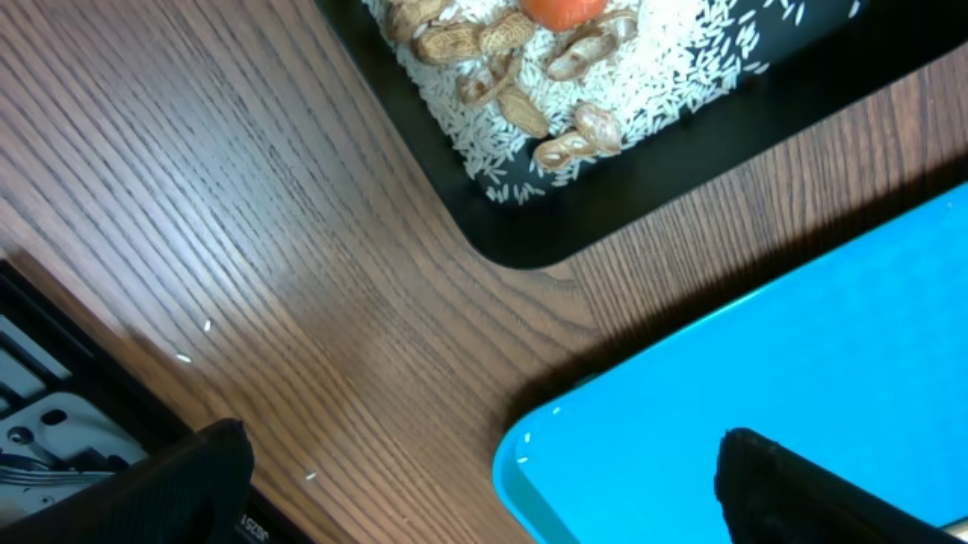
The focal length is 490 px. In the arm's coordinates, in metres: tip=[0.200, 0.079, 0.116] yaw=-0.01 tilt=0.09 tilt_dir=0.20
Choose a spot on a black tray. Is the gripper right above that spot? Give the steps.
Black tray: pixel (835, 59)
Spot straight below the gripper: (457, 230)
Error right in the image ≈ 0.134 m
Error up in the image ≈ 0.068 m
Image right, in the arm's axes = (cos(yaw), sin(yaw)) = (cos(-0.01), sin(-0.01)) = (1.000, -0.010)
Image up, in the arm's axes = (-sin(yaw), cos(yaw)) = (0.010, 1.000)
Move = error right × image right + error up × image up = 0.134 × (1.000, -0.010) + 0.068 × (0.010, 1.000) = (0.135, 0.067) m
Target = tip + move = (0.200, 0.079) + (0.135, 0.067) = (0.335, 0.146) m
Distance to move = √(0.135² + 0.067²) = 0.151 m
Lined up (within 0.02 m)? 0.151 ≥ 0.02, so no
